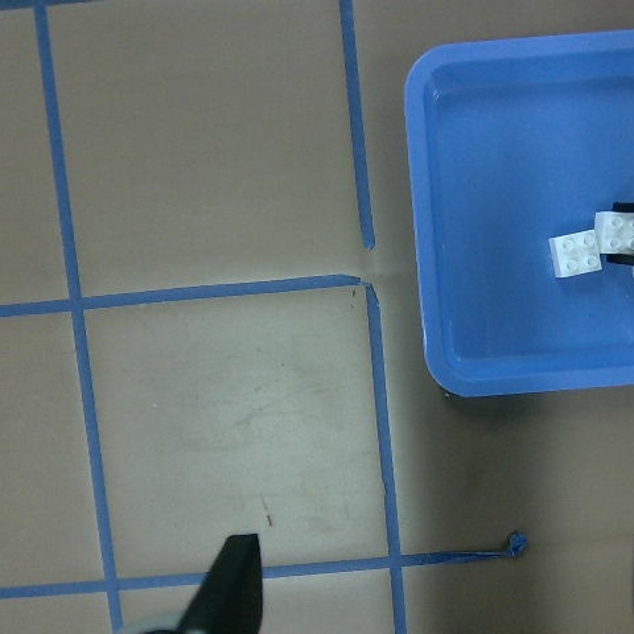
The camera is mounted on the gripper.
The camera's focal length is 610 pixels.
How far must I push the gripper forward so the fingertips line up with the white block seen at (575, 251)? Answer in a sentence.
The approach depth from the fingertips to the white block seen at (575, 251) is about 12.9 in.
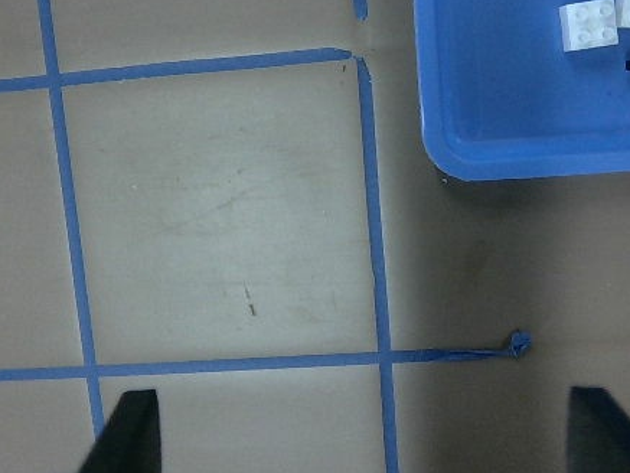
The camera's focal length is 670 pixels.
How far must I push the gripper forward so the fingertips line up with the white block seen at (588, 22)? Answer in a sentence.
The approach depth from the fingertips to the white block seen at (588, 22) is about 12.5 in.
